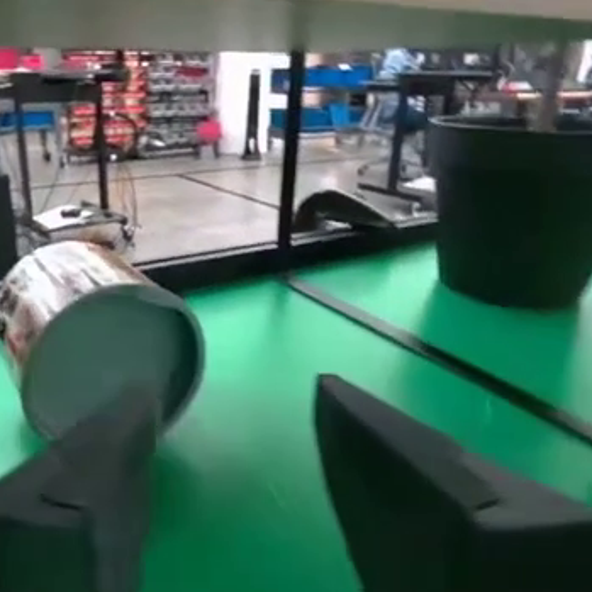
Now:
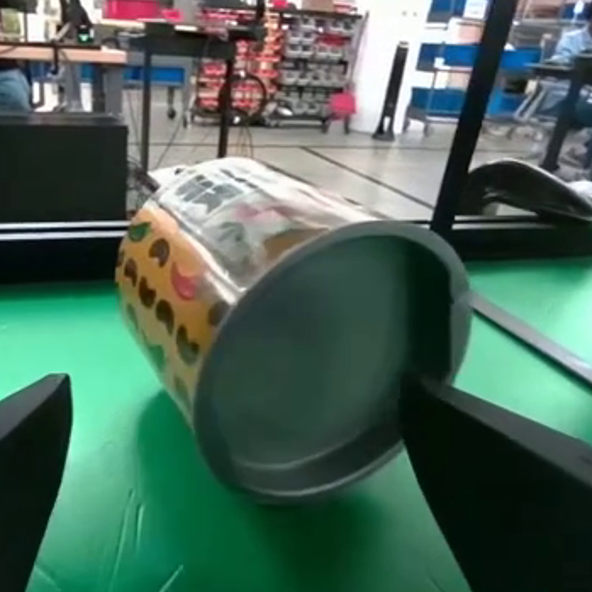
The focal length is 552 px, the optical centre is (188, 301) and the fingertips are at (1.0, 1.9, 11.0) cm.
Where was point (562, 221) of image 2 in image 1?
[366, 229]
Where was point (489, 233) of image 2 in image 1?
[318, 244]
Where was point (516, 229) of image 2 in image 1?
[336, 239]
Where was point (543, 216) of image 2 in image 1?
[354, 226]
